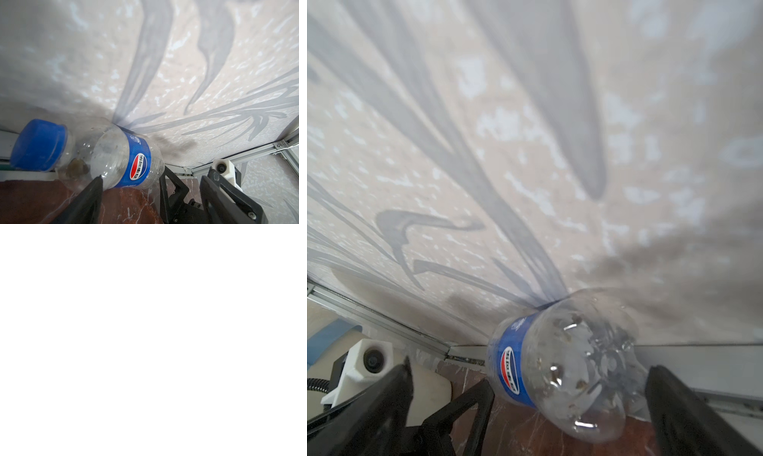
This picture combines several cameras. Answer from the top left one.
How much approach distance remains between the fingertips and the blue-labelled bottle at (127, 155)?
Around 2.9 cm.
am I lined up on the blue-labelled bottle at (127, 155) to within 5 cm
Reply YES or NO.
YES.
